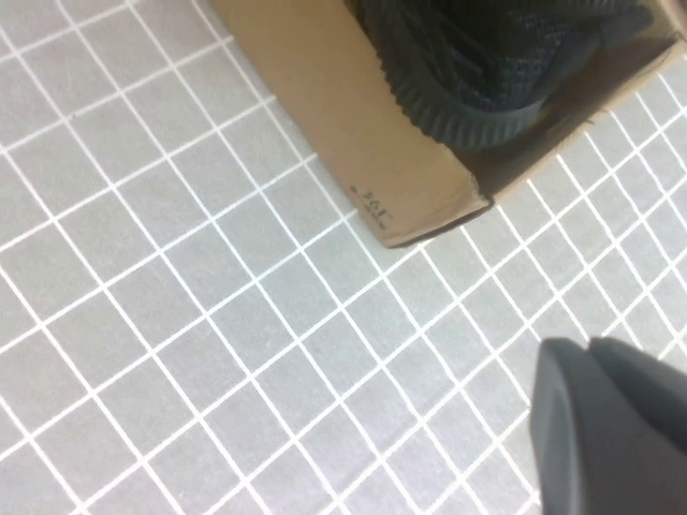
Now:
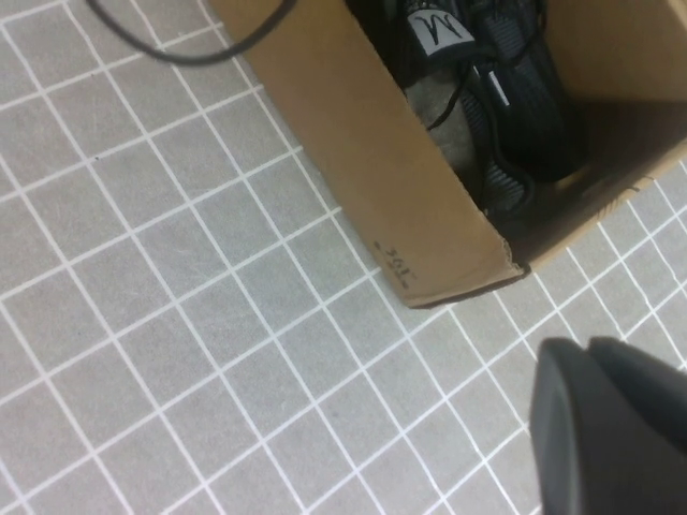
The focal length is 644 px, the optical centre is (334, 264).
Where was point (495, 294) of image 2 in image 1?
[463, 230]
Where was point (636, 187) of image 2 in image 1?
[591, 120]
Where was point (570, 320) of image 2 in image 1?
[536, 254]
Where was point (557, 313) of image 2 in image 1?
[524, 249]
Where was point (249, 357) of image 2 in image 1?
[233, 300]
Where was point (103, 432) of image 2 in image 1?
[100, 374]
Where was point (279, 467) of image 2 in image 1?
[267, 399]
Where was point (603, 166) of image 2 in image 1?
[564, 105]
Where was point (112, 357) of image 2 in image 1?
[103, 305]
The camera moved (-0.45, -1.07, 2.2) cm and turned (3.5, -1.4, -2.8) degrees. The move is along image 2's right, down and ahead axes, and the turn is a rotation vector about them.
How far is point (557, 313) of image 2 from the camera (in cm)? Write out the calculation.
Match in image 1: (524, 249)
Lens distortion: small
Without the rotation = (524, 249) rotated by (-3.5, 1.4, 2.8) degrees = (541, 298)
Parallax in x = 541 - 557 = -16 px
Pixels from centre = 541 - 334 = 207 px
Depth = (focal length · move right - pixels from centre · move ahead) / parallax = (644 · (-0.45) - 207 · 2.2) / (-16) = (-289.8 - 455.4) / (-16) = -745.2 / (-16) = 46.6 cm
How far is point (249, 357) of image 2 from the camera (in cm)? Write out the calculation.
Match in image 1: (233, 300)
Lens distortion: small
Without the rotation = (233, 300) rotated by (-3.5, 1.4, 2.8) degrees = (246, 335)
Parallax in y = 335 - 357 = -22 px
Pixels from centre = 335 - 264 = 71 px
Depth = (focal length · move down - pixels from centre · move ahead) / parallax = (644 · (-1.07) - 71 · 2.2) / (-22) = (-689.08 - 156.2) / (-22) = -845.28 / (-22) = 38.4 cm
